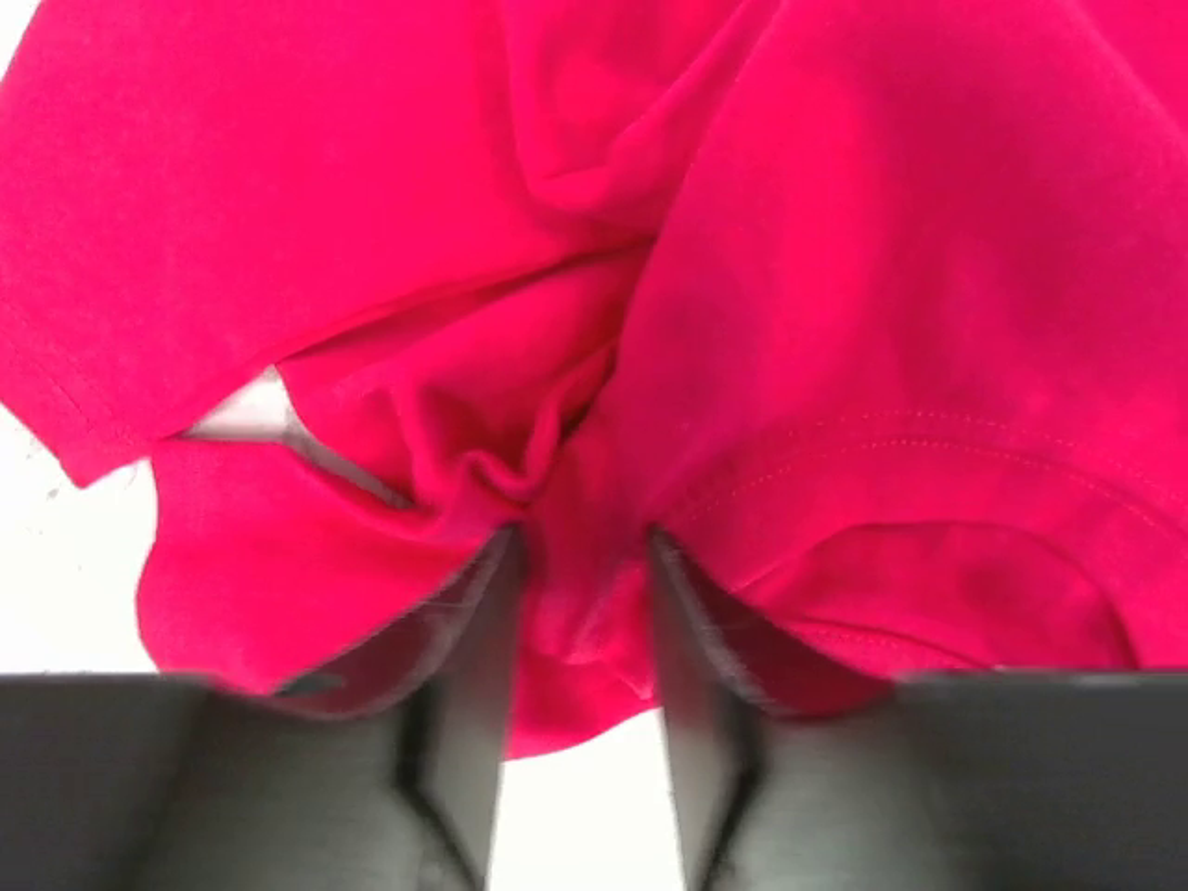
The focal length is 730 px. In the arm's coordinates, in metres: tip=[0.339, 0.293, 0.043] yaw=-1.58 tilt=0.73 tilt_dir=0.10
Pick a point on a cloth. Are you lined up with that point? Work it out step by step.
Cloth: pixel (806, 286)
Where the gripper would land if lowered vertically: (581, 547)
Offset right in the picture ≈ 0.043 m
Offset up in the picture ≈ 0.051 m
Picture right, in the arm's axes = (cos(yaw), sin(yaw)) = (cos(-1.58), sin(-1.58)) = (-0.009, -1.000)
Picture up, in the arm's axes = (-sin(yaw), cos(yaw)) = (1.000, -0.009)
Move = offset right × picture right + offset up × picture up = 0.043 × (-0.009, -1.000) + 0.051 × (1.000, -0.009) = (0.051, -0.043) m
Target = tip + move = (0.339, 0.293) + (0.051, -0.043) = (0.390, 0.250) m
Length of the move = √(0.051² + (-0.043)²) = 0.067 m
Lined up (within 0.02 m)? 0.067 ≥ 0.02, so no
